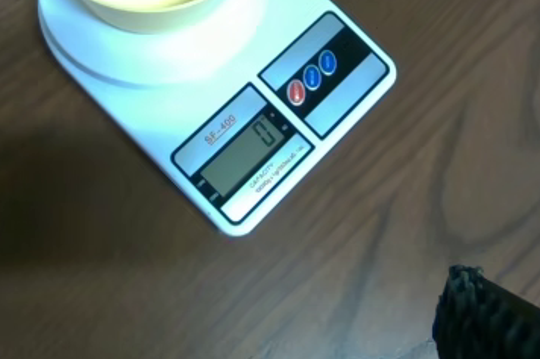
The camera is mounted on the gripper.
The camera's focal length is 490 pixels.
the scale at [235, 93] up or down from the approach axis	down
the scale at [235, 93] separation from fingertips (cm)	20.8
